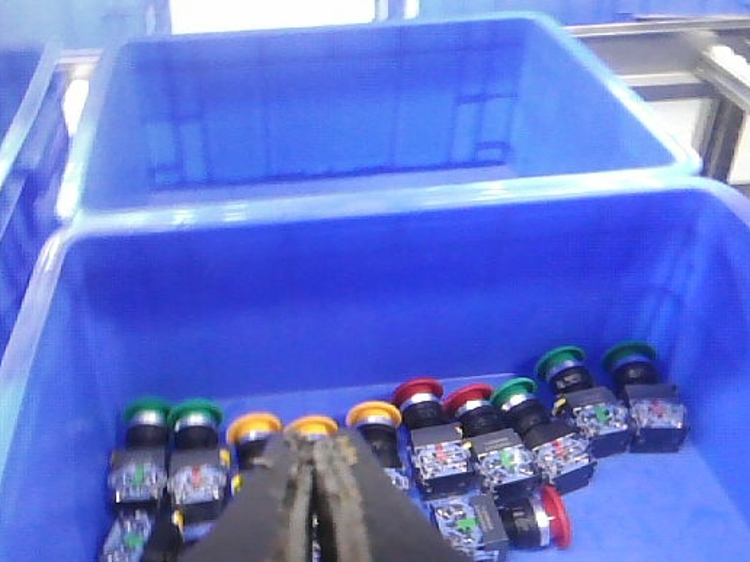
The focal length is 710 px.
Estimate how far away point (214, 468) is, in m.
0.454
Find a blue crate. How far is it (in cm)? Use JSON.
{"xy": [499, 102], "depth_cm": 72.7}
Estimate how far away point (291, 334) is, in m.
0.493
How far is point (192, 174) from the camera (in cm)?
73.7
